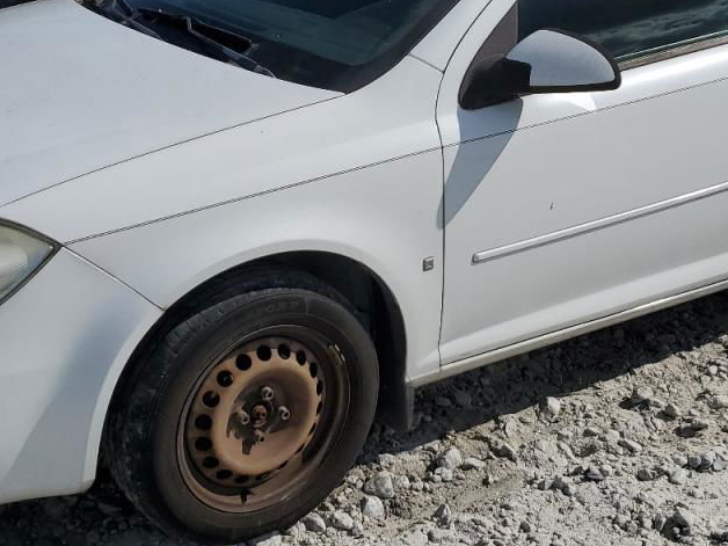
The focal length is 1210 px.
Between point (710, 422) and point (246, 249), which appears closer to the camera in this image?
point (246, 249)

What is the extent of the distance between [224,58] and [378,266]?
0.73 m

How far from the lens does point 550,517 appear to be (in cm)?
327

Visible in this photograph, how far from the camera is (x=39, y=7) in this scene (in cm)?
393

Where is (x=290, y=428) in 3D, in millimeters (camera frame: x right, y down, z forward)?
(-185, 388, 3029)

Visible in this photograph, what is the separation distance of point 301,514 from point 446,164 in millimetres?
980

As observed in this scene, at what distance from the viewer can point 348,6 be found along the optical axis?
334cm

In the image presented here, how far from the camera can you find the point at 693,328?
4.41 m

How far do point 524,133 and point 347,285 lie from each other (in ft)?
1.99

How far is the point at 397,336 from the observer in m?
3.14

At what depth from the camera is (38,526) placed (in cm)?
315

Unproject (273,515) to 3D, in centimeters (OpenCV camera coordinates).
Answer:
(-23, 61, 308)

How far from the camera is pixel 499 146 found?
3100 mm

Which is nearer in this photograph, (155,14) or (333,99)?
(333,99)

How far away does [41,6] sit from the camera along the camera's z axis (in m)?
3.97

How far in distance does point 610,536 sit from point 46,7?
7.88ft

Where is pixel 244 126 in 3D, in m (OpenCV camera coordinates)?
(-0.28, -0.35, 2.84)

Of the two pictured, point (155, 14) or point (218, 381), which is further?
point (155, 14)

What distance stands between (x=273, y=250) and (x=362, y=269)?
33 cm

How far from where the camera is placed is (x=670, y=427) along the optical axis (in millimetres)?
3772

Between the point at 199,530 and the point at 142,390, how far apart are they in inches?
17.8
